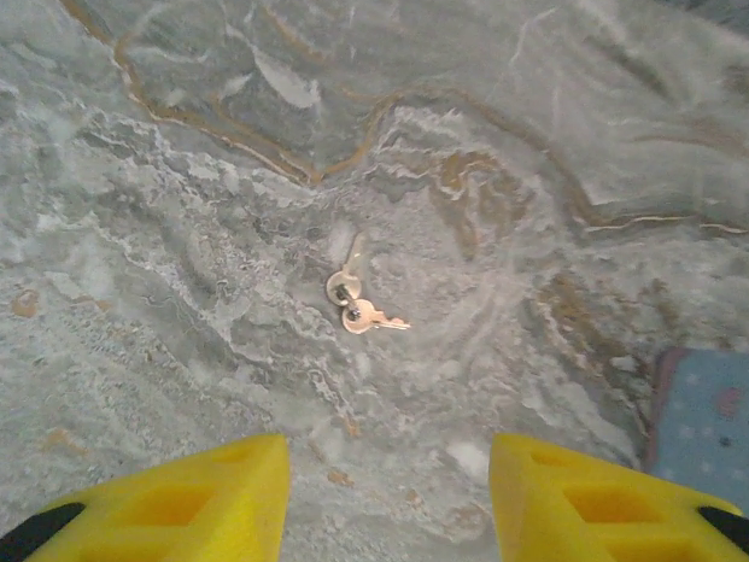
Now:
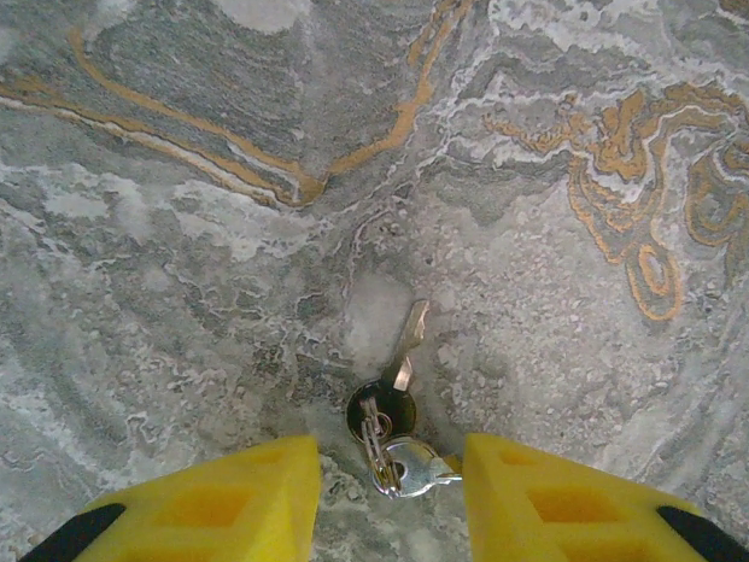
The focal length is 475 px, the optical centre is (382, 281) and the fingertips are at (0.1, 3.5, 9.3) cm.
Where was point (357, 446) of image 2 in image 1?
[332, 305]
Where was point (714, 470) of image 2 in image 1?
[497, 330]
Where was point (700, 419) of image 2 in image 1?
[490, 304]
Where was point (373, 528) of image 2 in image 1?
[338, 350]
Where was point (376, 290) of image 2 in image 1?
[344, 227]
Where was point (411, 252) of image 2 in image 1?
[360, 212]
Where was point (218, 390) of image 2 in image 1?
[265, 271]
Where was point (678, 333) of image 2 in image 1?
[478, 262]
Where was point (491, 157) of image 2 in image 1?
[395, 173]
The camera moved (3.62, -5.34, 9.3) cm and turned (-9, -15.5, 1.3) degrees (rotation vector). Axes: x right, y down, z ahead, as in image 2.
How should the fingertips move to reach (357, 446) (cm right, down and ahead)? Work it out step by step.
Match in image 1: (332, 305)
Lens distortion: small
Without the rotation = (332, 305) rotated by (9, 15.5, -1.3) degrees = (461, 229)
Shift in y = 229 - 446 = -217 px
Pixels from centre = 229 - 281 = -52 px
Depth = (focal length * move down - pixels from centre * move ahead) / shift = (475 * (-5.34) - (-52) * 9.3) / (-217) = (-2536.5 - (-483.6)) / (-217) = -2052.9 / (-217) = 9.5 cm
Right of the camera = (x - centre x) * depth / focal length = (357 - 382) * 9.5 / 475 = -0.5 cm
Down from the camera = (y - centre y) * depth / focal length = (446 - 281) * 9.5 / 475 = 3.3 cm
From the fingertips = (right, down, depth) - fingertips = (-0.5, 3.3, 9.5) - (0.1, 3.5, 9.3) = (-0.6, -0.2, 0.2) cm
Between the fingers? yes
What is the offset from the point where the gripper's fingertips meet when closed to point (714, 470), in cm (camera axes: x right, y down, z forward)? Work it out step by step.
Match in image 1: (497, 330)
Lens distortion: small
Without the rotation = (497, 330) rotated by (9, 15.5, -1.3) degrees = (646, 252)
Shift in y = 252 - 470 = -218 px
Pixels from centre = 252 - 281 = -29 px
Depth = (focal length * move down - pixels from centre * move ahead) / shift = (475 * (-5.34) - (-29) * 9.3) / (-218) = (-2536.5 - (-269.7)) / (-218) = -2266.8 / (-218) = 10.4 cm
Right of the camera = (x - centre x) * depth / focal length = (714 - 382) * 10.4 / 475 = 7.3 cm
Down from the camera = (y - centre y) * depth / focal length = (470 - 281) * 10.4 / 475 = 4.1 cm
From the fingertips = (right, down, depth) - fingertips = (7.3, 4.1, 10.4) - (0.1, 3.5, 9.3) = (7.2, 0.6, 1.1) cm
Between the fingers? no
